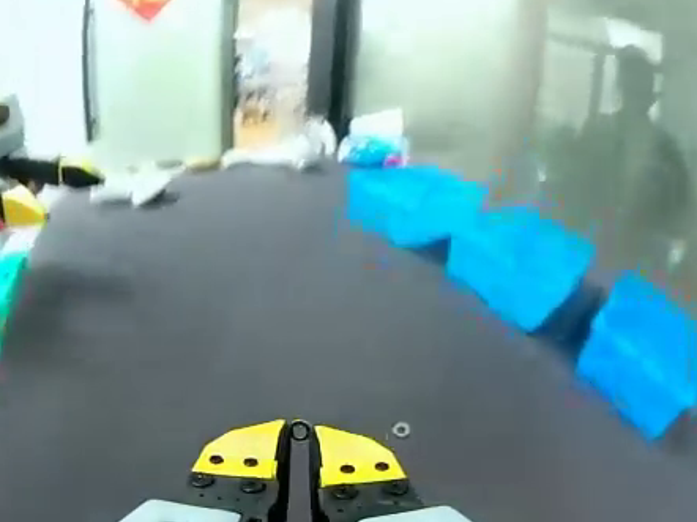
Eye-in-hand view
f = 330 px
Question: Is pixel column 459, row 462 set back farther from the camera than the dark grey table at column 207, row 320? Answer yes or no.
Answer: No

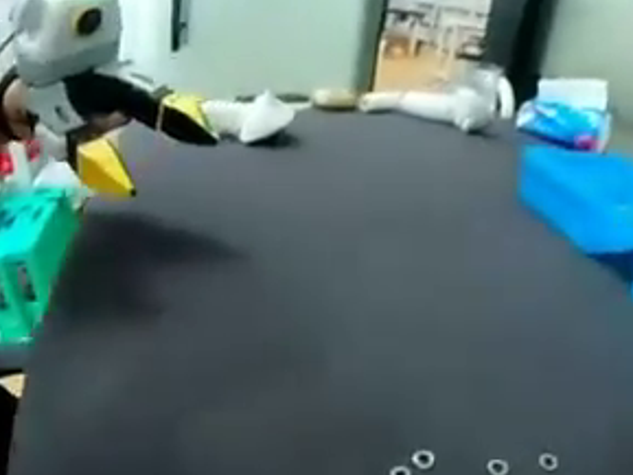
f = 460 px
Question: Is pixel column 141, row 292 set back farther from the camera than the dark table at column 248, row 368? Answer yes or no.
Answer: Yes

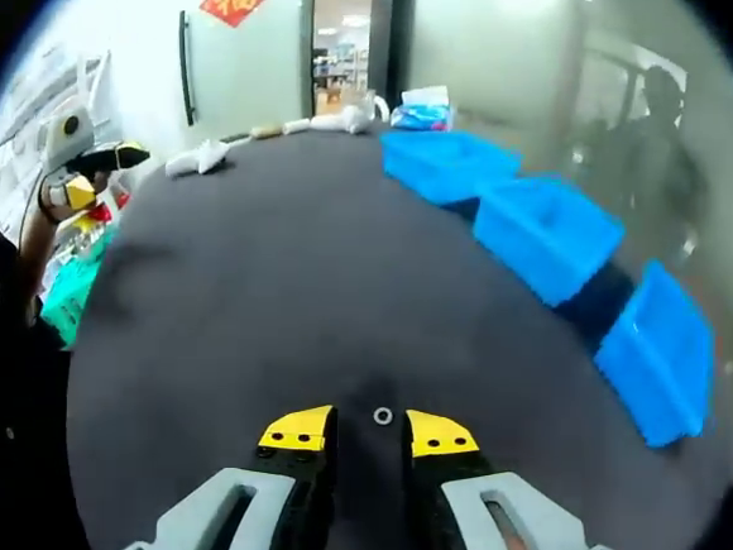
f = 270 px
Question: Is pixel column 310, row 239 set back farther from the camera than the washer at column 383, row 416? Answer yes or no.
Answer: Yes

